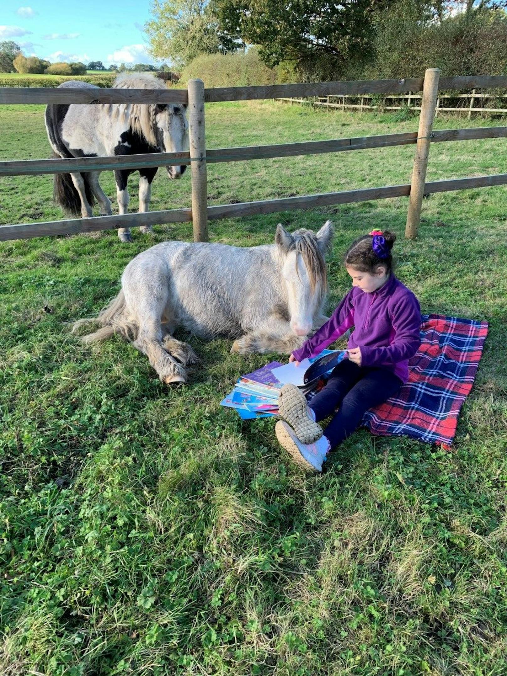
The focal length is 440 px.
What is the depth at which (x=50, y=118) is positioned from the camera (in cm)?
663

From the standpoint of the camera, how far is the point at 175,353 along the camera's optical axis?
3.49 meters

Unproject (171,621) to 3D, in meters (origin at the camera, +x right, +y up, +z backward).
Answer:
(-0.33, -1.13, -1.75)

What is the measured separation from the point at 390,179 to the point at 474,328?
6.22 metres

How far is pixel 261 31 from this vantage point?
2502cm

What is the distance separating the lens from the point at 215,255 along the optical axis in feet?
13.2

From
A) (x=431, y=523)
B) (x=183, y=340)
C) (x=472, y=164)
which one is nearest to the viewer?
(x=431, y=523)

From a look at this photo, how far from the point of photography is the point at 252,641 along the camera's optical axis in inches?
66.5

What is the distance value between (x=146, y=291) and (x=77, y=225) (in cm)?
148

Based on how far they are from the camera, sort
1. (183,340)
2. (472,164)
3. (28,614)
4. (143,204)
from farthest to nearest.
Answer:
(472,164)
(143,204)
(183,340)
(28,614)

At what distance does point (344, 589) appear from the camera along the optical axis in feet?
6.13

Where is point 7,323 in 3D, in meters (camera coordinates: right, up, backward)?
(-2.22, 0.13, -3.96)

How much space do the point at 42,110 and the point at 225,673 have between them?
29.3m

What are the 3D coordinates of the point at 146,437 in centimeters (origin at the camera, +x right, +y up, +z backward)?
(-67, -62, -274)

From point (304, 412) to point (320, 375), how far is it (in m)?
0.68

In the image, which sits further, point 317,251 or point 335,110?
point 335,110

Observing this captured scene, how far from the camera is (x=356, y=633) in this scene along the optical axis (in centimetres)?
172

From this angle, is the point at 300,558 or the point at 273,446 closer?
the point at 300,558

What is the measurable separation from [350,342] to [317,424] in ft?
3.21

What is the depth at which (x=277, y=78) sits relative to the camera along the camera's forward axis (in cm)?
2955

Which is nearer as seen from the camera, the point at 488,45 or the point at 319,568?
the point at 319,568

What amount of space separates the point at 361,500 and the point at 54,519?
1539 millimetres

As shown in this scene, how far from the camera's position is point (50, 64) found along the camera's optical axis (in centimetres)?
4981
